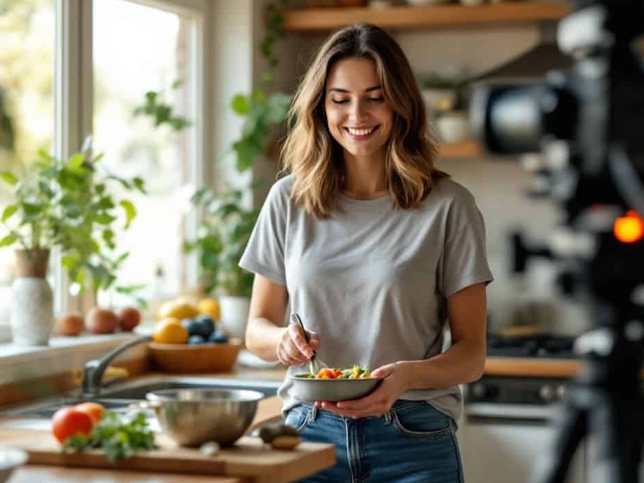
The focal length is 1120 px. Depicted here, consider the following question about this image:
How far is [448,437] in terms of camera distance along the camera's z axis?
1868mm

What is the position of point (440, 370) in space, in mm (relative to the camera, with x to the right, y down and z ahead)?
(194, 211, 1831)

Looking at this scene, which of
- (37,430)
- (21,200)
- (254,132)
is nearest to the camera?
(37,430)

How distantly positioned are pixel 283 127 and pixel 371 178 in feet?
5.78

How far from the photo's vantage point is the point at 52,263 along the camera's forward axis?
3084 mm

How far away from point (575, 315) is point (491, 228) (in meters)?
0.44

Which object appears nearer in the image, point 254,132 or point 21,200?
point 21,200

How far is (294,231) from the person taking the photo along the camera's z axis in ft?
6.51

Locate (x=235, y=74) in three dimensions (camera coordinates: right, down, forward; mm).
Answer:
(-297, -575, 3877)

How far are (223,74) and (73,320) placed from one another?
1230 millimetres

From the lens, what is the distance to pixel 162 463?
5.62ft

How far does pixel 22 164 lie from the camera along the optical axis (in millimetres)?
619

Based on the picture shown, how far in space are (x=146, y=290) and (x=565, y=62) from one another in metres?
1.54

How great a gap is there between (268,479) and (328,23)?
8.18 ft

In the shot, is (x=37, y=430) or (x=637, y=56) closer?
(x=637, y=56)

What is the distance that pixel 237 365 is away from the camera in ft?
11.1

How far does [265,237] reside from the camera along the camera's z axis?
2.01 m

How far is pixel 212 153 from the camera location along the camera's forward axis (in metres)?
3.95

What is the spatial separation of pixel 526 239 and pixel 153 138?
8.46ft

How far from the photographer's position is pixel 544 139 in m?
1.07

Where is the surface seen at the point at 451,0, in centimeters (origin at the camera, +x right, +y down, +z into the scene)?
(45, -84, 389)

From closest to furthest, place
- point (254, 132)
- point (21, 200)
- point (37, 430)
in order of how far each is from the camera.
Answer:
point (37, 430)
point (21, 200)
point (254, 132)
